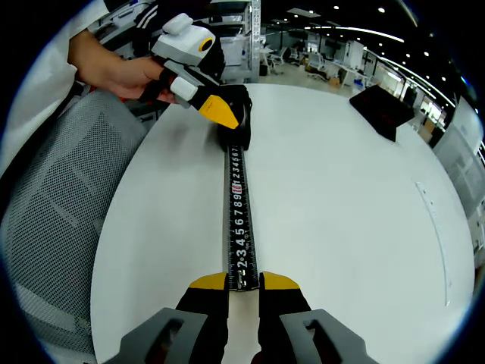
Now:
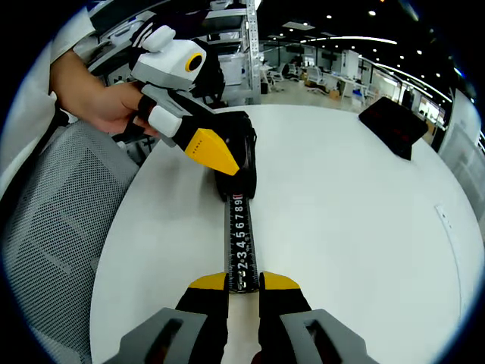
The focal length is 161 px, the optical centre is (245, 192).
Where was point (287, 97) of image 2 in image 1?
[286, 80]
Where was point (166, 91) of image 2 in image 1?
[182, 66]
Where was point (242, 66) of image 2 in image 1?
[243, 48]
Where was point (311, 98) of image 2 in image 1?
[310, 83]
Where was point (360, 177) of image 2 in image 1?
[341, 146]
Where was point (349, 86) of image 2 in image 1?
[351, 75]
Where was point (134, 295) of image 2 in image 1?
[141, 230]
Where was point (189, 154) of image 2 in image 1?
[202, 112]
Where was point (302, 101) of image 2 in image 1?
[301, 86]
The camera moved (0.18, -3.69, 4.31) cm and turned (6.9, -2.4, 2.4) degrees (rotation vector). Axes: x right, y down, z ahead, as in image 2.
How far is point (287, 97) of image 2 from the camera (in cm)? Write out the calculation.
Match in image 1: (286, 80)
Lens distortion: too large to triangulate
Depth ≈ 285.2 cm
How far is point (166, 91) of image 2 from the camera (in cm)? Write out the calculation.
Match in image 1: (182, 66)
Lens distortion: too large to triangulate
Depth ≈ 13.8 cm
